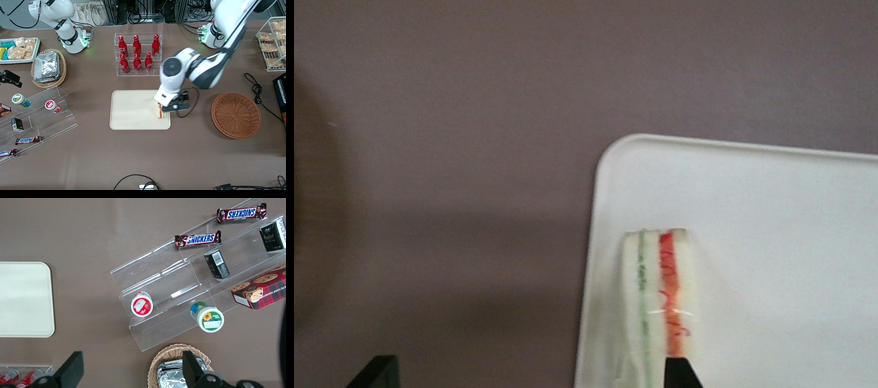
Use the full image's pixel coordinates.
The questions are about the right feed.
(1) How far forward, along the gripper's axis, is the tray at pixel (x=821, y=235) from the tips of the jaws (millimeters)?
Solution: Looks like 179 mm.
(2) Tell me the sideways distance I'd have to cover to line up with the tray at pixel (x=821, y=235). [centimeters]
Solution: 20.5 cm to the right, approximately.
